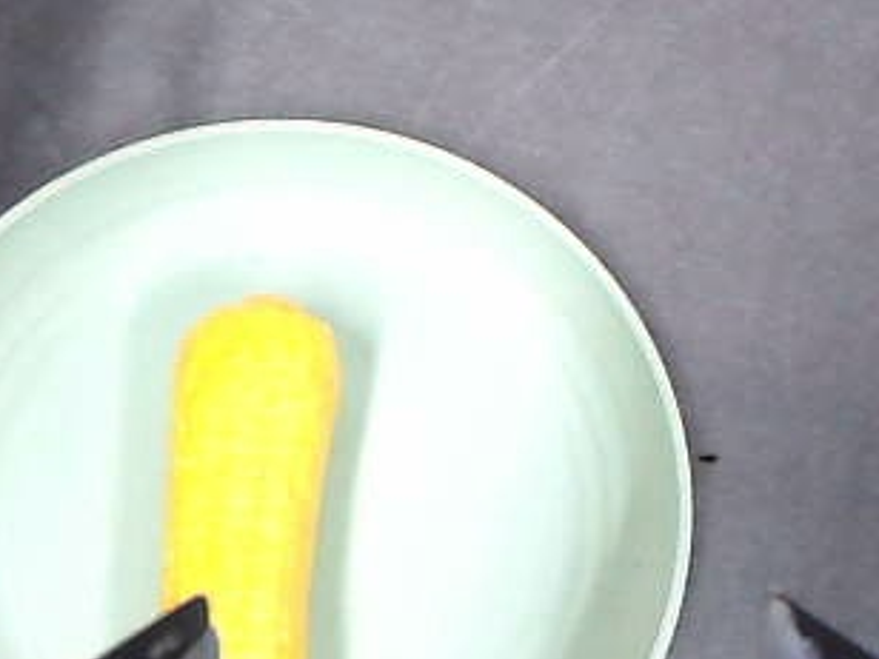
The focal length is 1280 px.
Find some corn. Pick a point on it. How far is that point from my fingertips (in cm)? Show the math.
Where the fingertips would meet: pixel (492, 629), depth: about 13.4 cm
Corn: pixel (258, 560), depth: about 29.0 cm
Ahead = object depth - fingertip depth = 29.0 - 13.4 = 15.6 cm
Right of the fingertips: about -5.3 cm
Down from the fingertips: about 1.5 cm
Distance = sqrt(ahead^2 + right^2 + down^2) = sqrt(15.6^2 + (-5.3)^2 + 1.5^2) = 16.5 cm
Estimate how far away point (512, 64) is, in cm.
38.8
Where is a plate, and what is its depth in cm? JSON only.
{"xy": [500, 529], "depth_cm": 33.4}
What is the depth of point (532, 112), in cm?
38.3
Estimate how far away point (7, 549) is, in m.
0.32
